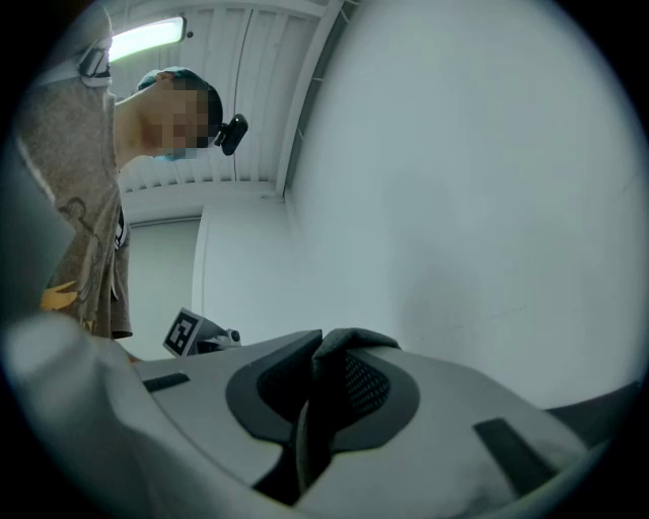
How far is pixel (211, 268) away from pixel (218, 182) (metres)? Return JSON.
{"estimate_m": 1.15}
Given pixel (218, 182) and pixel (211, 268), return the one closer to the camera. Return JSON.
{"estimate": "pixel (211, 268)"}
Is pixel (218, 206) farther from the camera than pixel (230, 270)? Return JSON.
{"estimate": true}
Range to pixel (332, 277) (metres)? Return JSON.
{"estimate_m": 1.01}
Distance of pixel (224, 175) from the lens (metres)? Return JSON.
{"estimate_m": 1.58}
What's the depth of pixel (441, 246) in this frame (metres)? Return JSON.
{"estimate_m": 0.38}
